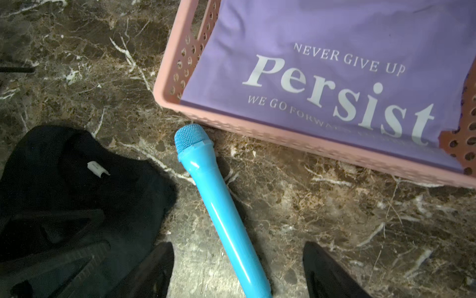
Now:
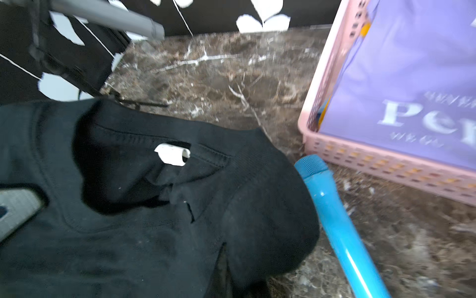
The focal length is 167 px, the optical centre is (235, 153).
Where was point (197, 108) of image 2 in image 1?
[73, 71]
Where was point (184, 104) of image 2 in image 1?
[55, 66]
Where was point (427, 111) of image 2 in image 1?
[286, 69]
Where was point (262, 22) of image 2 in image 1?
out of view
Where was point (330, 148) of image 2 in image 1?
[198, 117]
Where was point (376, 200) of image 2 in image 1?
[257, 162]
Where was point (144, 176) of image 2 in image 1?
out of view
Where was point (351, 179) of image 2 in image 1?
[238, 144]
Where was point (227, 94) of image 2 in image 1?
[109, 49]
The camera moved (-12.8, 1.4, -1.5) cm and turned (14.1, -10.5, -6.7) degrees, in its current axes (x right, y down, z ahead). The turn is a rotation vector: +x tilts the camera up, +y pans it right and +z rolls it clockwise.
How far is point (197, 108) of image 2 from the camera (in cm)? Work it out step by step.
Match in image 1: (73, 71)
Lens distortion: small, but non-square pixels can throw off triangulation
Depth ≈ 38.8 cm
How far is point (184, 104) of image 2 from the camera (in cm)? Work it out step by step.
Match in image 1: (55, 66)
Lens distortion: small, but non-square pixels can throw off triangulation
Depth ≈ 40.6 cm
